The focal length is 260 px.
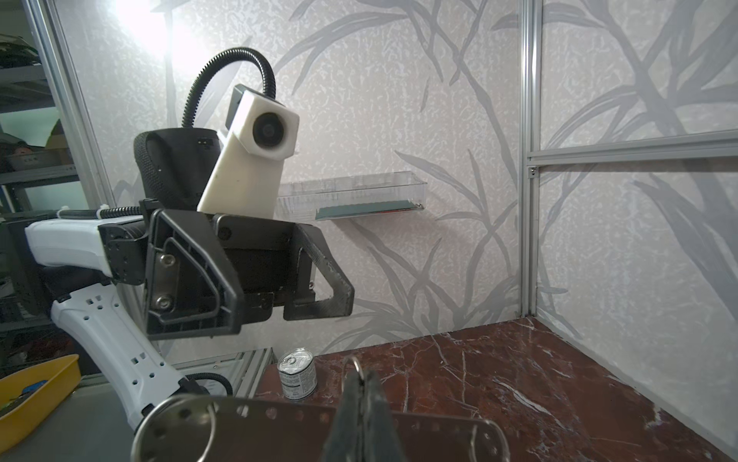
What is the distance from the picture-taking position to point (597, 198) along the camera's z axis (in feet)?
1.70

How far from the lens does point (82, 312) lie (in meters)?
0.35

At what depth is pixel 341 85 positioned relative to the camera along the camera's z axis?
0.61 metres

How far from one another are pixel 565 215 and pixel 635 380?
1.028 feet

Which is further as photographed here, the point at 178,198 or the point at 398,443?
the point at 178,198

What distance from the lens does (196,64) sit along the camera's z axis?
57.7 cm

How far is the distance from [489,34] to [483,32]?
15 millimetres

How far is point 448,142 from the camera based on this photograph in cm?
65.8

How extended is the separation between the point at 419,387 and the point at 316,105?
62.1 centimetres

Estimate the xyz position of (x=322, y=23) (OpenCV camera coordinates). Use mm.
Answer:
(-83, -441, 584)

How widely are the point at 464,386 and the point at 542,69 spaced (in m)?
0.68

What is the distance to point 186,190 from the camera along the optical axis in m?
0.21

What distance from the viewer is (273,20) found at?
0.57 metres

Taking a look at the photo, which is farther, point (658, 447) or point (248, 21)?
point (248, 21)

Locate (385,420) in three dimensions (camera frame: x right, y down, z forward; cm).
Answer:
(0.7, 4.6, 6.8)

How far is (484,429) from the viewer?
10.9 cm

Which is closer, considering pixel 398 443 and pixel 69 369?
pixel 398 443
